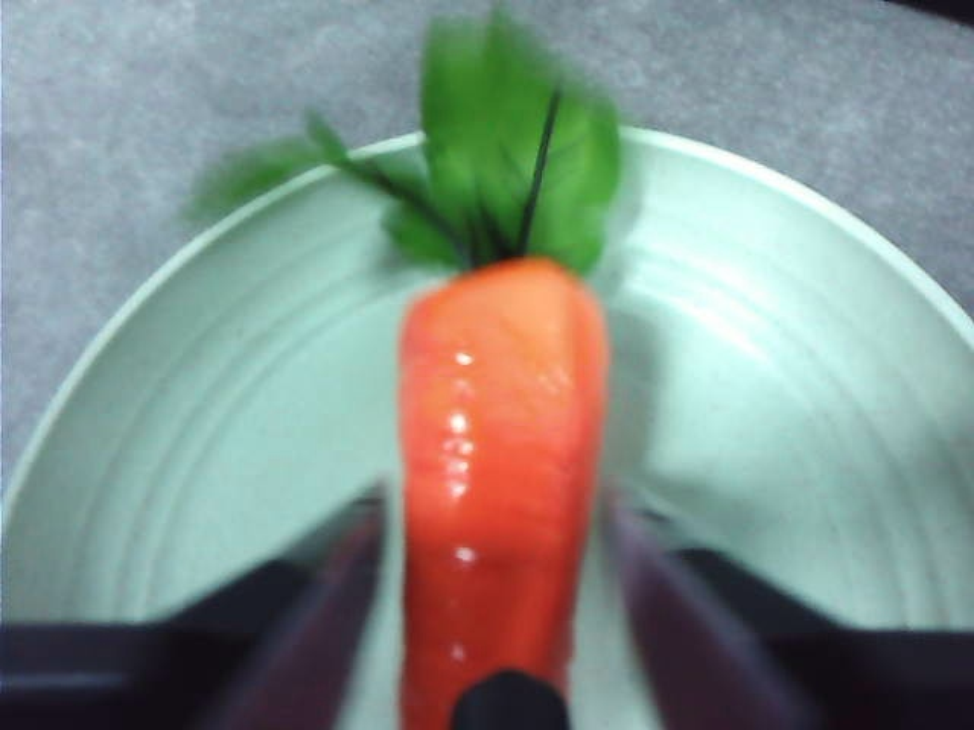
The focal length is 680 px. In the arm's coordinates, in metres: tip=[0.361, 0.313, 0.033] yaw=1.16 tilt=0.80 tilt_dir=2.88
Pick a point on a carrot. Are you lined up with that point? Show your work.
Carrot: at (506, 345)
Where the gripper would land, going straight down: (498, 495)
Error right in the image ≈ 0.005 m
Error up in the image ≈ 0.019 m
Image right, in the arm's axes = (cos(yaw), sin(yaw)) = (cos(1.16), sin(1.16)) = (0.399, 0.917)
Image up, in the arm's axes = (-sin(yaw), cos(yaw)) = (-0.917, 0.399)
Move = error right · image right + error up · image up = 0.005 · (0.399, 0.917) + 0.019 · (-0.917, 0.399) = (-0.015, 0.012) m
New position = tip + move = (0.361, 0.313) + (-0.015, 0.012) = (0.346, 0.325) m
Distance to move = √((-0.015)² + 0.012²) = 0.019 m
Lined up (within 0.02 m)? 0.019 < 0.02, so yes
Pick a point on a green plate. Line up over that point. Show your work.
Green plate: at (793, 409)
Where the gripper would land, going straight down: (498, 495)
Error right in the image ≈ 0.060 m
Error up in the image ≈ 0.020 m
Image right, in the arm's axes = (cos(yaw), sin(yaw)) = (cos(1.16), sin(1.16)) = (0.399, 0.917)
Image up, in the arm's axes = (-sin(yaw), cos(yaw)) = (-0.917, 0.399)
Move = error right · image right + error up · image up = 0.060 · (0.399, 0.917) + 0.020 · (-0.917, 0.399) = (0.006, 0.063) m
New position = tip + move = (0.361, 0.313) + (0.006, 0.063) = (0.367, 0.376) m
Distance to move = √(0.006² + 0.063²) = 0.063 m
Lined up before the move (within 0.02 m)? 0.063 ≥ 0.02, so no
